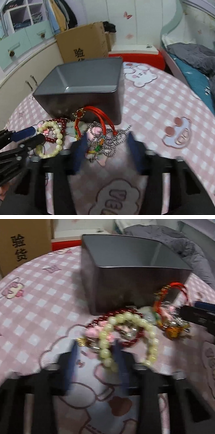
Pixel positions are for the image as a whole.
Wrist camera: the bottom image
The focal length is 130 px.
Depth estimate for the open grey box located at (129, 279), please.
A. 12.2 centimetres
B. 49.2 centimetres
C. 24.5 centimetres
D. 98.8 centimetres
A
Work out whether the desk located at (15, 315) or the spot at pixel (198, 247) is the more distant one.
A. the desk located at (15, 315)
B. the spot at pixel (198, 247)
B
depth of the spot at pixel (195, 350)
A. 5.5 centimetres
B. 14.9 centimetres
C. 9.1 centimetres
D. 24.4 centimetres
B
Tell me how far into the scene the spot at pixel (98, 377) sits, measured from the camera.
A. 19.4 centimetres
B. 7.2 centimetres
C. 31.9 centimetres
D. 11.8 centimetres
D
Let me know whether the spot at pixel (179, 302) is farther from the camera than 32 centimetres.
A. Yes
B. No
B
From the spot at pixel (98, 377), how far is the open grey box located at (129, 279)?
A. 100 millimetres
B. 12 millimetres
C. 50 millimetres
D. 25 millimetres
A
